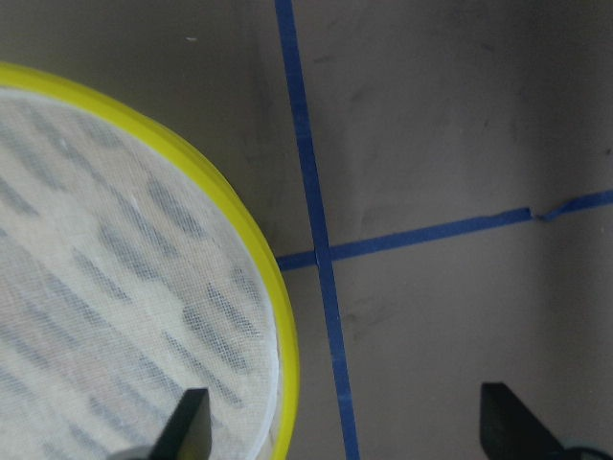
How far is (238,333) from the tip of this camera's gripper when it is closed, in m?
0.058

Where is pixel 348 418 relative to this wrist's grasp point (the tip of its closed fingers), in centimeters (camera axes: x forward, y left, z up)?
(15.6, -1.6, -7.6)

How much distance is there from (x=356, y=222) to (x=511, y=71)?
0.143 metres

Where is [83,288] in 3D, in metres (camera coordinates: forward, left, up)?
(0.194, 0.098, -0.026)

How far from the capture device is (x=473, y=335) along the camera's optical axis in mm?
324

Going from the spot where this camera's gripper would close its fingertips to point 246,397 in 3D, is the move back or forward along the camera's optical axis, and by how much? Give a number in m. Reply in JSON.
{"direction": "forward", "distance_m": 0.042}

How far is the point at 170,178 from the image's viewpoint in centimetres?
17.6

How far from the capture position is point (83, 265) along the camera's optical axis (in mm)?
191

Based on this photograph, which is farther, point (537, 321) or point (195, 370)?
point (537, 321)

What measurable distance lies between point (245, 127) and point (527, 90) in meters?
0.189

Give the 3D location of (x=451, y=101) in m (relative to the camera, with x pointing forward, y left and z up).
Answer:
(0.289, -0.093, 0.084)

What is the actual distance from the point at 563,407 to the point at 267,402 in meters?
0.274

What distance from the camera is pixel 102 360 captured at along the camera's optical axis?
7.98 inches

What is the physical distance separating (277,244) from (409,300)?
0.332 feet

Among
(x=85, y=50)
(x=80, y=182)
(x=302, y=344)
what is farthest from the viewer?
(x=302, y=344)

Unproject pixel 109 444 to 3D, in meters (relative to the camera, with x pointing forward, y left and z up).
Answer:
(0.211, 0.094, -0.102)

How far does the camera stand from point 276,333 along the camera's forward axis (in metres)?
0.193

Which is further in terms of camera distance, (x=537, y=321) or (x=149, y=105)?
(x=537, y=321)

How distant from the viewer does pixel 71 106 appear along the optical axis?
162 millimetres

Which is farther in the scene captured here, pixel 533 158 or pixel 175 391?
pixel 533 158

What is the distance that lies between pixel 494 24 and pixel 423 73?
57 mm

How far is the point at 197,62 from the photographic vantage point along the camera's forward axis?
256mm

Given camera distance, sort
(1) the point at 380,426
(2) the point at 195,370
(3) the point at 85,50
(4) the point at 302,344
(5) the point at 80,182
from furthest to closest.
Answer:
1. (1) the point at 380,426
2. (4) the point at 302,344
3. (3) the point at 85,50
4. (2) the point at 195,370
5. (5) the point at 80,182

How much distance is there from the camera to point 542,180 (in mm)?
311

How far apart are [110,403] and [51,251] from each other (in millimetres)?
76

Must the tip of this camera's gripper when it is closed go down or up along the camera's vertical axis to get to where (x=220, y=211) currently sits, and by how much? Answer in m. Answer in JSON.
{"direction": "up", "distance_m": 0.065}

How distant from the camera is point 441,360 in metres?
0.322
